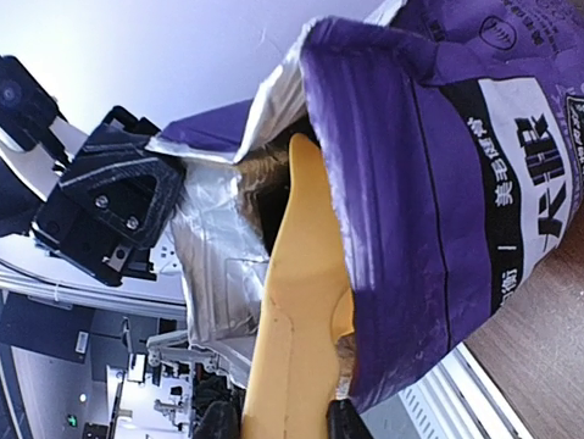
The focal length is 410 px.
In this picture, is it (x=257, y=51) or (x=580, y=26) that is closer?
(x=580, y=26)

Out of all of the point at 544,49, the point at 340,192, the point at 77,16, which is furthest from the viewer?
the point at 77,16

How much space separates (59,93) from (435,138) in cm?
65.7

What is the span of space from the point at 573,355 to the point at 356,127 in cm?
27.8

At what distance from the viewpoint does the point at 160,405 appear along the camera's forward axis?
11.308 feet

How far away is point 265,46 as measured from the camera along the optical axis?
24.58 inches

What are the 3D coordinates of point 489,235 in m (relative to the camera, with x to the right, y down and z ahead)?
(0.071, 0.007, 0.137)

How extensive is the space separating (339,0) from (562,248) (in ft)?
1.707

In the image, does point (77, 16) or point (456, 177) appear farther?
point (77, 16)

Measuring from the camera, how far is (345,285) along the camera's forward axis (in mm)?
121

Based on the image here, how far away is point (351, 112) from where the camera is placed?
110mm

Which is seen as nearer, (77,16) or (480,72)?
(480,72)

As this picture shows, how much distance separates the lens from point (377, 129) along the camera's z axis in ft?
0.374

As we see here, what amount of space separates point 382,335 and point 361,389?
1.9cm

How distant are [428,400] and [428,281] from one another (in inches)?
14.39

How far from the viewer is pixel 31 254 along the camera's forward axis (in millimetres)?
695

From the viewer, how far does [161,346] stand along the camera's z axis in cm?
131.9

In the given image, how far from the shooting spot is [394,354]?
4.85 inches

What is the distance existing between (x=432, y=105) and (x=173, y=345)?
1369mm

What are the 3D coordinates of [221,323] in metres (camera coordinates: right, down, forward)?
(-0.038, 0.057, 0.218)

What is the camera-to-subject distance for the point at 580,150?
16.5 cm

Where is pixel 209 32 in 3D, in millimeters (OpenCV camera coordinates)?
(-130, -295, 599)

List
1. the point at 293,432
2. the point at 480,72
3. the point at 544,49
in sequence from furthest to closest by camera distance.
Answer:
1. the point at 544,49
2. the point at 480,72
3. the point at 293,432
